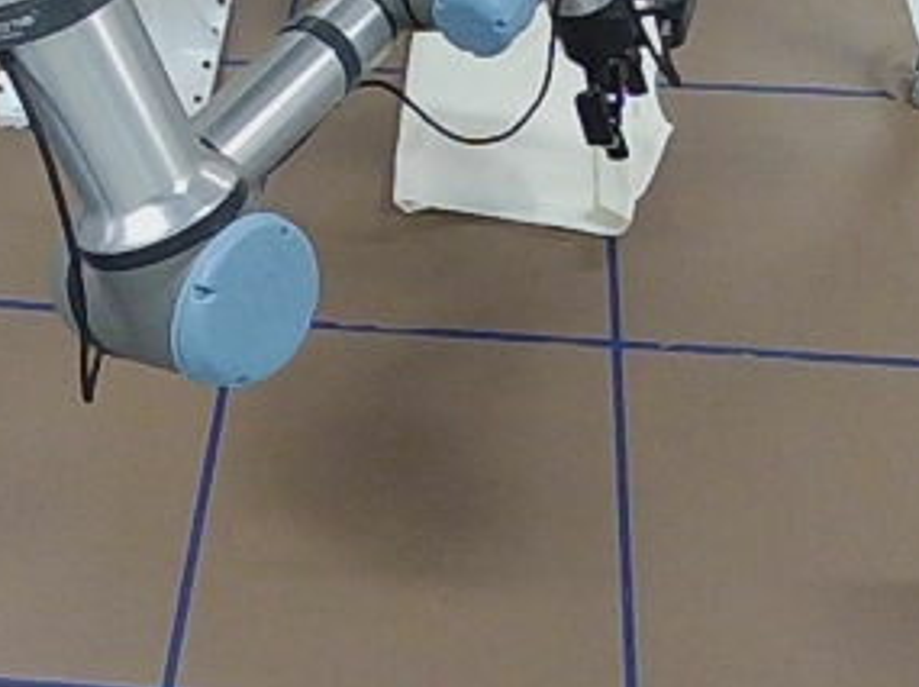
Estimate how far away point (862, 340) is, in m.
1.244
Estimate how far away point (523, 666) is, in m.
1.040
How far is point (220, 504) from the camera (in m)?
1.129
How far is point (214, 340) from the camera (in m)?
0.747
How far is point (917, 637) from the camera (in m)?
1.056
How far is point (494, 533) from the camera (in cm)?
111.2
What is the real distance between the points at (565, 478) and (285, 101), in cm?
44.9
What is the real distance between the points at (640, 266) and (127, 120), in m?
0.733
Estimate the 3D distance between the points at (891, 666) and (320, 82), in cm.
70.4
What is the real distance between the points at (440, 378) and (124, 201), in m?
0.540
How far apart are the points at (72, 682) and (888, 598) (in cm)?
73.0
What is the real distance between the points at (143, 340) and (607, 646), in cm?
51.6
